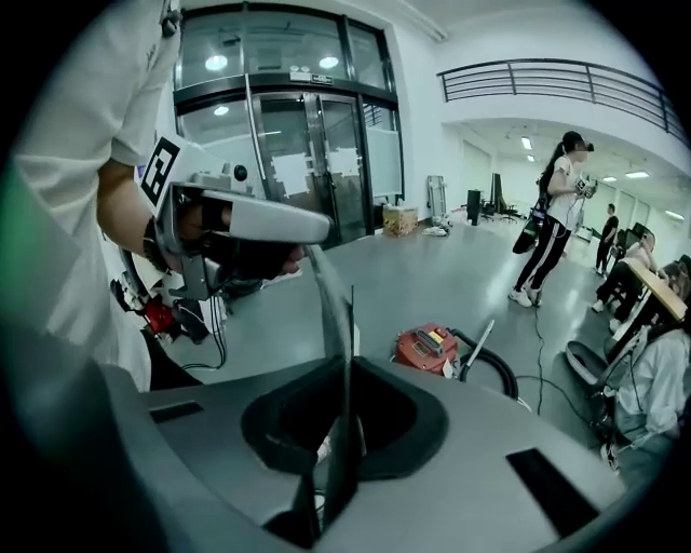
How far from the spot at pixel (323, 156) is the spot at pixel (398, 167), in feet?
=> 5.7
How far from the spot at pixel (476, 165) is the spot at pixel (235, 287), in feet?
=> 23.8
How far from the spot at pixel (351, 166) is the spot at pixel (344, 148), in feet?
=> 1.0
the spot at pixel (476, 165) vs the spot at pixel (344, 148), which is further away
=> spot at pixel (476, 165)
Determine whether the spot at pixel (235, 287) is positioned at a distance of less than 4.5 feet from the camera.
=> no
